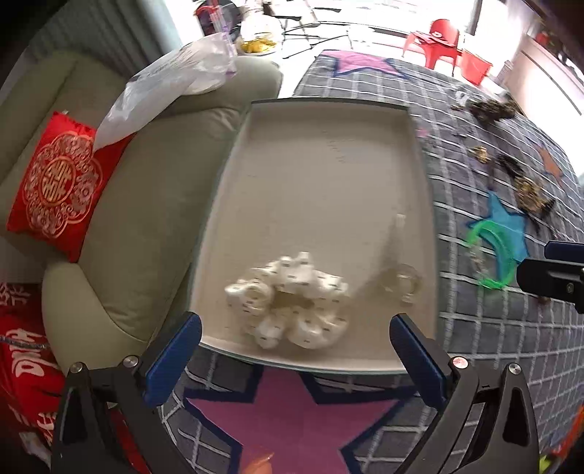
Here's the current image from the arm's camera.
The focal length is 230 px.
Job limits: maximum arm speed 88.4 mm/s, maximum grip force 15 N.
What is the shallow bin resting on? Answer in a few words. A patterned rug with stars
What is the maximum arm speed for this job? The maximum arm speed is 88.4 mm/s.
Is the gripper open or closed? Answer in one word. Open
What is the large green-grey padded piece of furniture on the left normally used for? It is normally used for sitting on.
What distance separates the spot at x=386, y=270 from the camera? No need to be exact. 19 cm
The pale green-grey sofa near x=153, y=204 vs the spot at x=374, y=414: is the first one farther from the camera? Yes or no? Yes
